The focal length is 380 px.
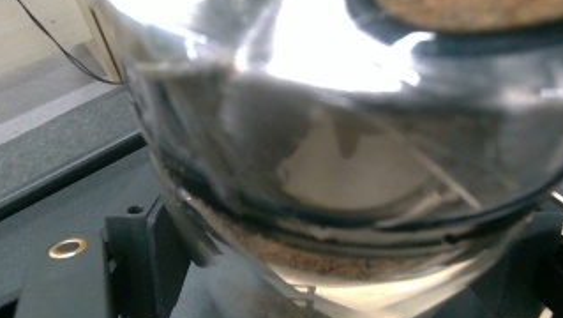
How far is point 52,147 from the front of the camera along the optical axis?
1311 millimetres

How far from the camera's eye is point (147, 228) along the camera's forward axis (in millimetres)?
74

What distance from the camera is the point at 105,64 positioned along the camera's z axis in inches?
59.88

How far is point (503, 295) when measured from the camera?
3.11 inches

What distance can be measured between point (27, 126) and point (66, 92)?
194 millimetres

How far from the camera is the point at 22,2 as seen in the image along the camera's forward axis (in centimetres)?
121.4

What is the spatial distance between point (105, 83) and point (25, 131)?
1.092 ft

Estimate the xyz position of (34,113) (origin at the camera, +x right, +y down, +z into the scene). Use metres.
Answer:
(-0.920, -0.168, 1.407)

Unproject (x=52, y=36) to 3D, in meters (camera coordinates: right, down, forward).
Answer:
(-0.821, -0.440, 1.340)

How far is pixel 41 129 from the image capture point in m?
1.36

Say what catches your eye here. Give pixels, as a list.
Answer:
- jar [346,161]

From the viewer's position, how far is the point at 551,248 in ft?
0.25

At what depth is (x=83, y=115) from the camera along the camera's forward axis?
1.40 metres
